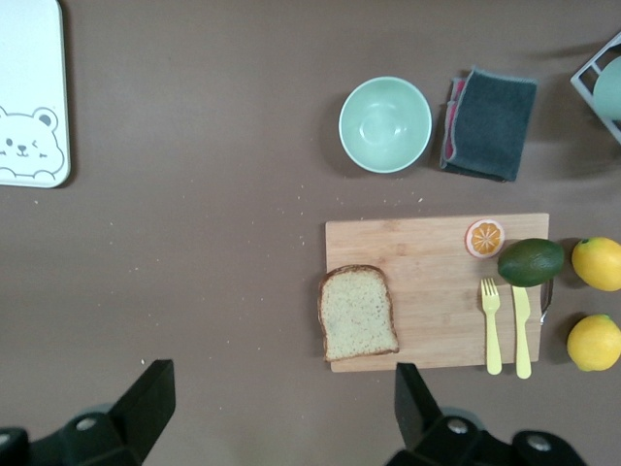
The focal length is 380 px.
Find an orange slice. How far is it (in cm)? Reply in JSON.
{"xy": [486, 233], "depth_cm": 54.4}
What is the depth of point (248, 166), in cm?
54.2
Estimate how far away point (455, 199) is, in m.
0.552
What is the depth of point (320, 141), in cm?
53.7
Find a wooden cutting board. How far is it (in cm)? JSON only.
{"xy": [434, 277], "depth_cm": 56.0}
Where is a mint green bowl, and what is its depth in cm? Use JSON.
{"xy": [384, 121], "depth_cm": 51.7}
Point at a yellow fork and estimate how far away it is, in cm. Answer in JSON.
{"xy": [490, 298], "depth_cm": 55.5}
